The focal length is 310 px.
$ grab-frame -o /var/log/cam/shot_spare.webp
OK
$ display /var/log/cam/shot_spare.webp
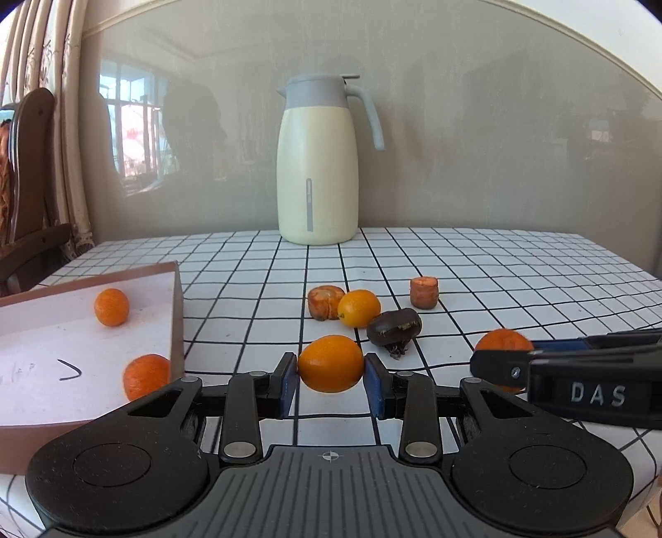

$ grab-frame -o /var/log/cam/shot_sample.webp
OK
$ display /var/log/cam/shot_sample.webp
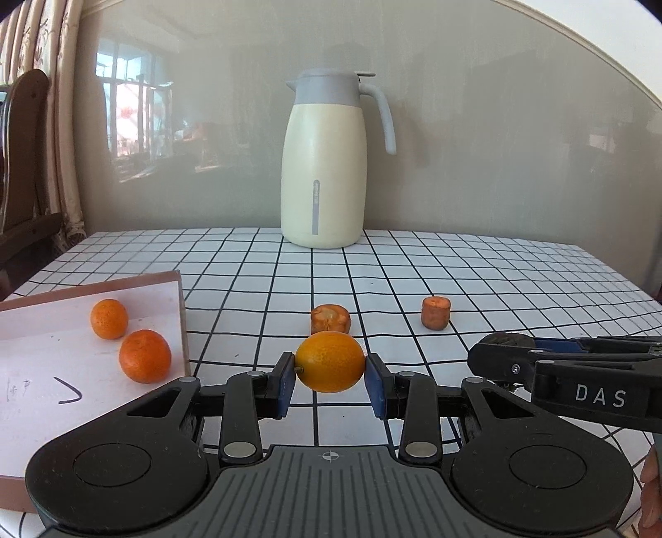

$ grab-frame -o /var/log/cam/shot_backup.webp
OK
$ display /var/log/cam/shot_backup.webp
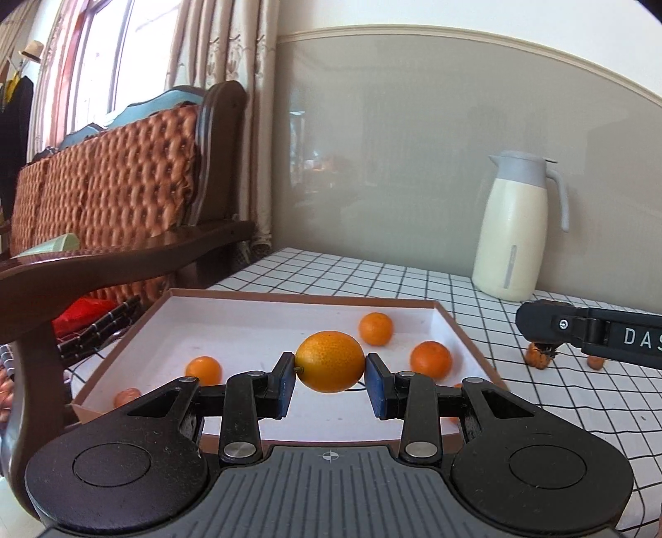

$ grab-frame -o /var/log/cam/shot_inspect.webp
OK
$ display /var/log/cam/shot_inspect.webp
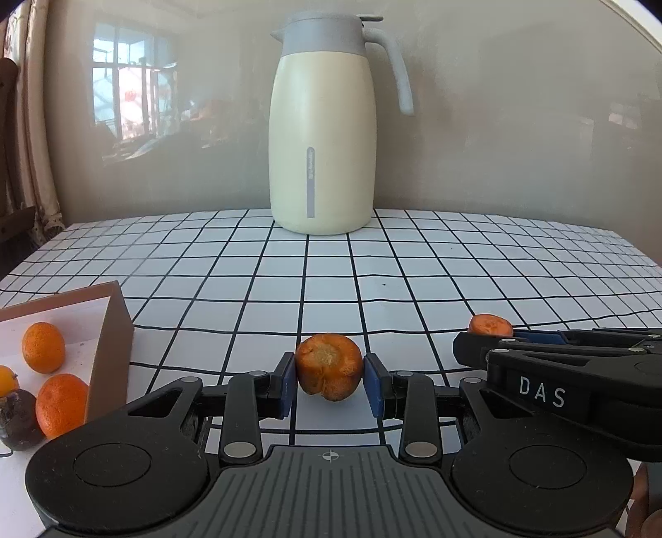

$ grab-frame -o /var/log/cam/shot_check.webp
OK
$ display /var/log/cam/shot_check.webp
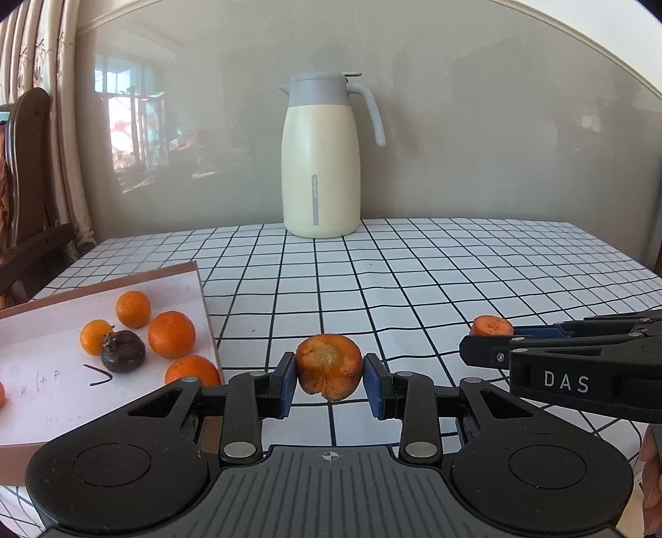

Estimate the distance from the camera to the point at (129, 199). 22.0 in.
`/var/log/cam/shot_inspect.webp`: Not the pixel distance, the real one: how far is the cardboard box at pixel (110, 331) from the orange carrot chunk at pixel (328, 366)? 5.3 in.
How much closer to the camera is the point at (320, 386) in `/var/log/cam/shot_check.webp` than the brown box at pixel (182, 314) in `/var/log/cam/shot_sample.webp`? 3.2 in.
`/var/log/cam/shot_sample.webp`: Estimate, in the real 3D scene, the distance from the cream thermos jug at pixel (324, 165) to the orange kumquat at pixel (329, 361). 13.1 in.
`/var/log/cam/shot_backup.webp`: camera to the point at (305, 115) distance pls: 25.5 in.
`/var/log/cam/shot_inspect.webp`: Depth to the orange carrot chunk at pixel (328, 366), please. 5.4 in.
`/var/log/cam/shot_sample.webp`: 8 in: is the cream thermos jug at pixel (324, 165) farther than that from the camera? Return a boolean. True
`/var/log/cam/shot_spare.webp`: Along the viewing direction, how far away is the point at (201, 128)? 20.1 in.
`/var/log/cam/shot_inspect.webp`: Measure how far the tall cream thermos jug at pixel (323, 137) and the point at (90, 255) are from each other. 13.1 in.
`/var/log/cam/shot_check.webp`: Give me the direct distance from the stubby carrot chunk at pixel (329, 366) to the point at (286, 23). 24.4 in.
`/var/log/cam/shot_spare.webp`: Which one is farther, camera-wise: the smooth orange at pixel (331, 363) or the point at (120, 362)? The point at (120, 362).
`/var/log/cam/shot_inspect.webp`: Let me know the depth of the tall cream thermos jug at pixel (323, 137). 11.8 in.
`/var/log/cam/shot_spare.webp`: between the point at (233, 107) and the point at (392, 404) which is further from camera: The point at (233, 107).
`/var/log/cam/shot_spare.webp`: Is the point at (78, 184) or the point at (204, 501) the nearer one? The point at (204, 501).
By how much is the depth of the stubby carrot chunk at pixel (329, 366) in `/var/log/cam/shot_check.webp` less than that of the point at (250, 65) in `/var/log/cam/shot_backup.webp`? 17.6 in.
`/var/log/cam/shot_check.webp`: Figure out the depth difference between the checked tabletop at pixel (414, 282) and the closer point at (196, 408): 11.0 in.
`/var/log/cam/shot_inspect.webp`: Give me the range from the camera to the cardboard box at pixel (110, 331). 6.0 in.
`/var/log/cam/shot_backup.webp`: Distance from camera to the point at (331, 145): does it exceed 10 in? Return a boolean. True
